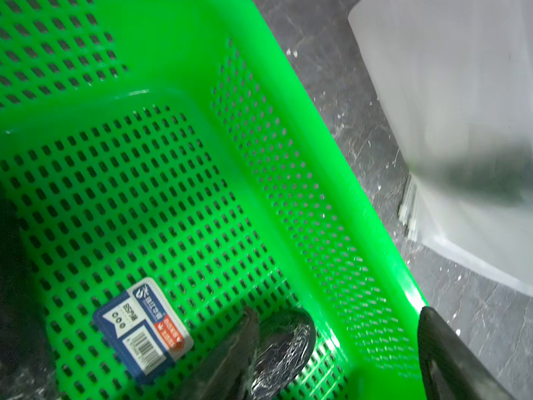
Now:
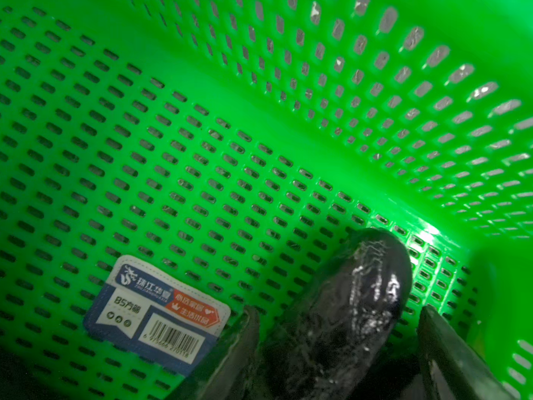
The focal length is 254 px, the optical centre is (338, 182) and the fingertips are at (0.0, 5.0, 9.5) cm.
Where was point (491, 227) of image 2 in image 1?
[368, 354]
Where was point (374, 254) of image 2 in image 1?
[303, 333]
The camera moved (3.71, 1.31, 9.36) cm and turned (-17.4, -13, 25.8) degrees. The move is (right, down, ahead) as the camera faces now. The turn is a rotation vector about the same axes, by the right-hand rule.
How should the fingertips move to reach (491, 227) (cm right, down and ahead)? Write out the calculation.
In image 1: (368, 354)
Lens distortion: small, but non-square pixels can throw off triangulation
Depth by eye ~ 12.7 cm
Right of the camera ~ 7.7 cm
Down from the camera ~ 2.1 cm
From the fingertips = (right, down, depth) - fingertips = (7.7, 2.1, 12.7) - (0.0, 5.0, 9.5) = (7.7, -2.9, 3.2) cm
Would the fingertips close on that exact spot? no
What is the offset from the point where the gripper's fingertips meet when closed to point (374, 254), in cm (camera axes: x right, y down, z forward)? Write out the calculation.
In image 1: (303, 333)
Lens distortion: small, but non-square pixels can throw off triangulation
Depth by eye ~ 10.2 cm
Right of the camera ~ 1.4 cm
Down from the camera ~ 2.7 cm
From the fingertips = (right, down, depth) - fingertips = (1.4, 2.7, 10.2) - (0.0, 5.0, 9.5) = (1.4, -2.3, 0.7) cm
Would the fingertips close on that exact spot? no
